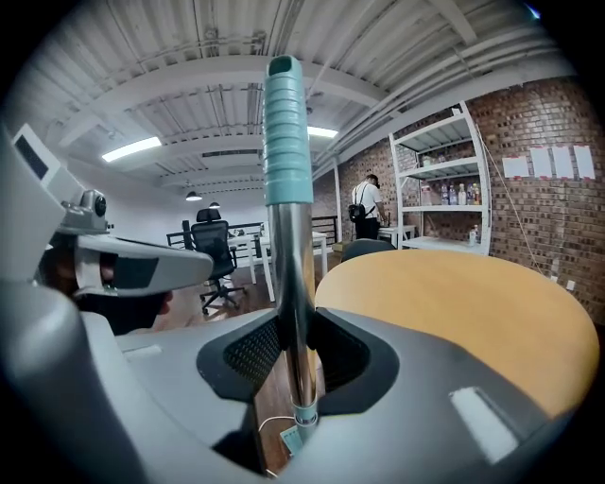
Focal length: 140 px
The ribbed teal grip at column 285, row 142 is at a depth of 0.06 m.
When the spot at column 379, row 298 and the spot at column 370, row 168 are compared by distance to the camera, the closer is the spot at column 379, row 298.
Of the spot at column 416, row 308 and the spot at column 216, row 154, the one nearer the lens is the spot at column 416, row 308.
The distance separating the ribbed teal grip at column 285, row 142 and the spot at column 370, row 168 is roughly 3.27 m.
Depth comparison of the spot at column 366, row 285 and the spot at column 211, row 174: the farther is the spot at column 211, row 174.
Between the spot at column 416, row 308 and the spot at column 216, row 154, the distance is 4.06 m.
